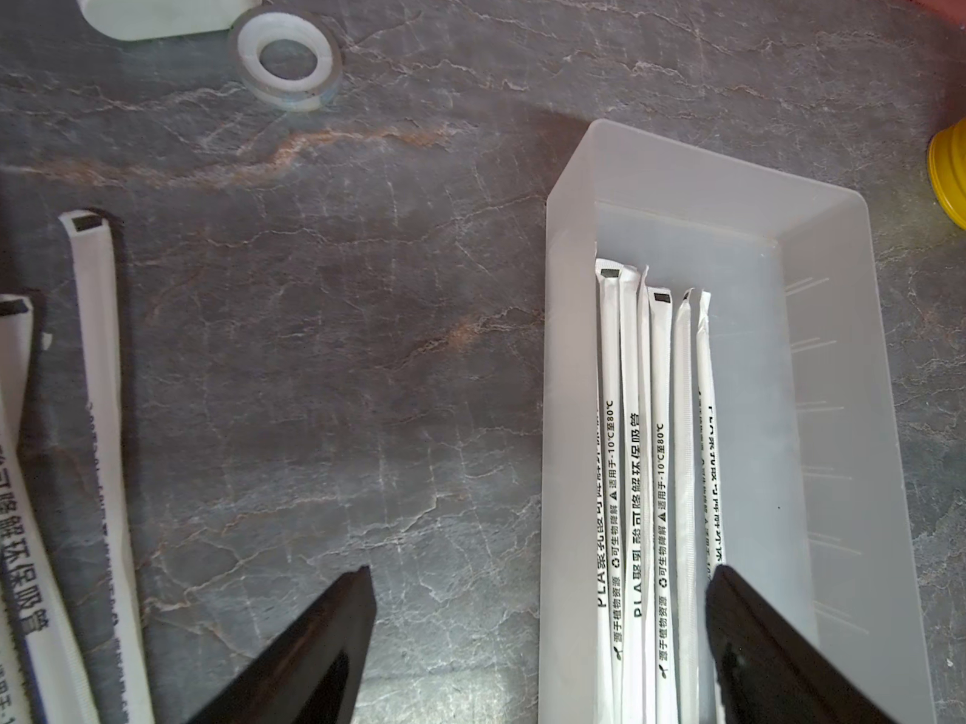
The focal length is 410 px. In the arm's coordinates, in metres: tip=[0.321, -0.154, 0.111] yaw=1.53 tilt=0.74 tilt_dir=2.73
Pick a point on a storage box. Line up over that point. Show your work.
Storage box: pixel (737, 229)
Going straight down, the gripper lands at: (466, 519)
Gap right in the image ≈ 0.168 m
Gap up in the image ≈ 0.161 m
Image right, in the arm's axes = (cos(yaw), sin(yaw)) = (cos(1.53), sin(1.53)) = (0.041, 0.999)
Image up, in the arm's axes = (-sin(yaw), cos(yaw)) = (-0.999, 0.041)
Move = gap right × image right + gap up × image up = 0.168 × (0.041, 0.999) + 0.161 × (-0.999, 0.041) = (-0.154, 0.174) m
Goal = tip + move = (0.321, -0.154) + (-0.154, 0.174) = (0.167, 0.020) m
Length of the move = √((-0.154)² + 0.174²) = 0.232 m
Lined up to begin with (within 0.02 m)? 0.232 ≥ 0.02, so no
